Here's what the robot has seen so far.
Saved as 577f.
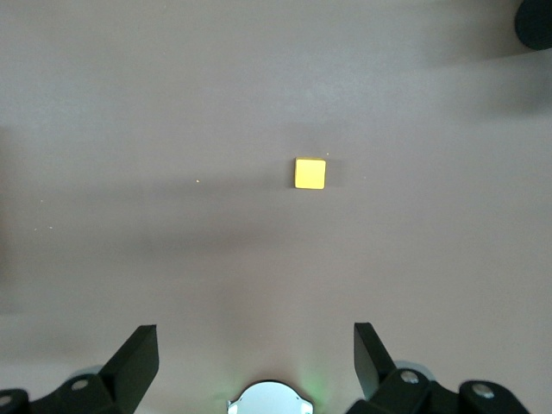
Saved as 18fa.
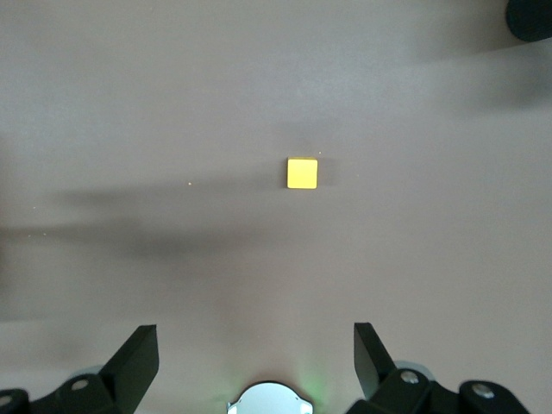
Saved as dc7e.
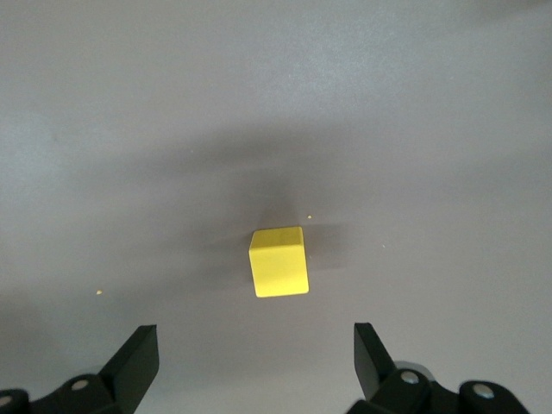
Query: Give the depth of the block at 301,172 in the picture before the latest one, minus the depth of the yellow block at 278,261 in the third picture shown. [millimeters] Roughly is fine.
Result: 268 mm
